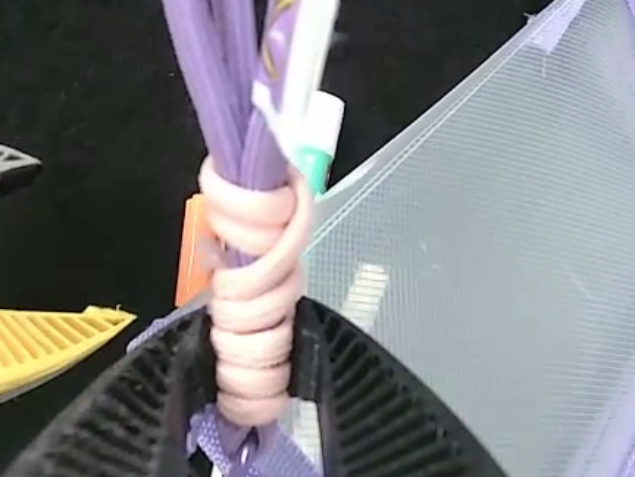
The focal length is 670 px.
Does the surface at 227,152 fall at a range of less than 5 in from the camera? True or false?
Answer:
true
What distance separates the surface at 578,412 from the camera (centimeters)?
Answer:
Somewhere near 26.0 cm.
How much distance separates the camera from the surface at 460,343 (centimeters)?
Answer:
The depth is 25.0 cm.
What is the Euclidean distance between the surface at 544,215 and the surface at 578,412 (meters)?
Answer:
0.077 m
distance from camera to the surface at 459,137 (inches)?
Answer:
10.4 in, roughly.
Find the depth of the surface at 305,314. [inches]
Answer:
Looks like 4.9 in.
